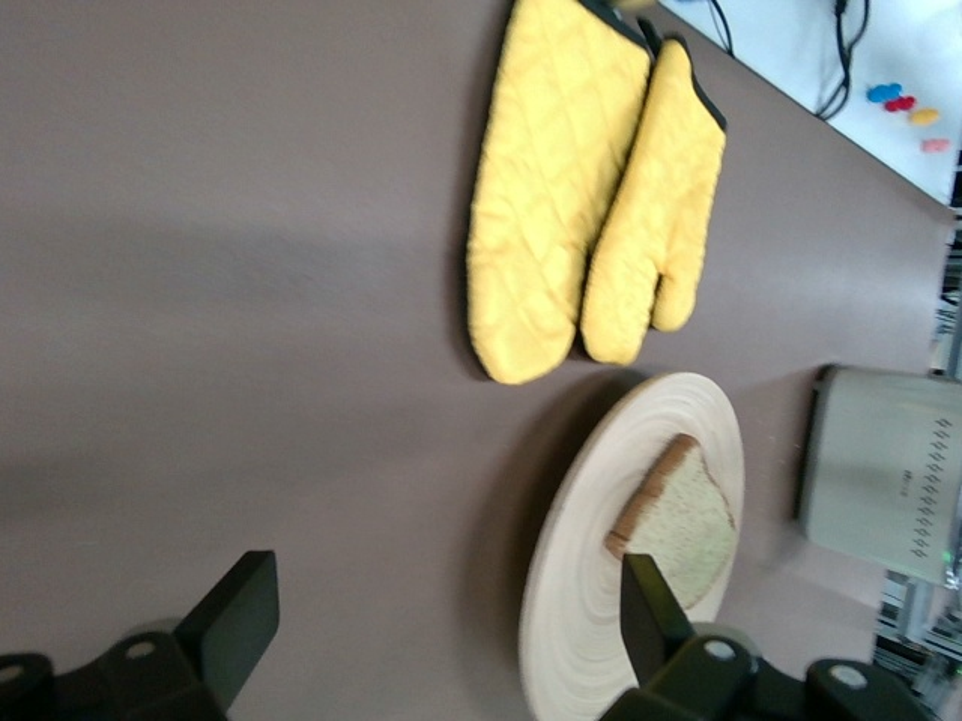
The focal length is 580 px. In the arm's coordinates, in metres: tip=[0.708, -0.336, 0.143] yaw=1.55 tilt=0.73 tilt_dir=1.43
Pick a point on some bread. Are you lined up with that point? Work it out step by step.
Bread: pixel (677, 518)
Going straight down, the gripper lands at: (260, 467)
Gap right in the picture ≈ 0.315 m
Gap up in the picture ≈ -0.114 m
Picture right, in the arm's axes = (cos(yaw), sin(yaw)) = (cos(1.55), sin(1.55)) = (0.021, 1.000)
Picture up, in the arm's axes = (-sin(yaw), cos(yaw)) = (-1.000, 0.021)
Move = gap right × picture right + gap up × picture up = 0.315 × (0.021, 1.000) + (-0.114) × (-1.000, 0.021) = (0.121, 0.313) m
Target = tip + move = (0.708, -0.336) + (0.121, 0.313) = (0.829, -0.023) m
Length of the move = √(0.121² + 0.313²) = 0.336 m
Lined up (within 0.02 m)? 0.336 ≥ 0.02, so no
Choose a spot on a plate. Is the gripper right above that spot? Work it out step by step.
Plate: pixel (576, 669)
Going straight down, the gripper lands at: (260, 467)
Gap right in the picture ≈ 0.206 m
Gap up in the picture ≈ -0.202 m
Picture right, in the arm's axes = (cos(yaw), sin(yaw)) = (cos(1.55), sin(1.55)) = (0.021, 1.000)
Picture up, in the arm's axes = (-sin(yaw), cos(yaw)) = (-1.000, 0.021)
Move = gap right × picture right + gap up × picture up = 0.206 × (0.021, 1.000) + (-0.202) × (-1.000, 0.021) = (0.206, 0.202) m
Target = tip + move = (0.708, -0.336) + (0.206, 0.202) = (0.914, -0.134) m
Length of the move = √(0.206² + 0.202²) = 0.289 m
Lined up (within 0.02 m)? 0.289 ≥ 0.02, so no
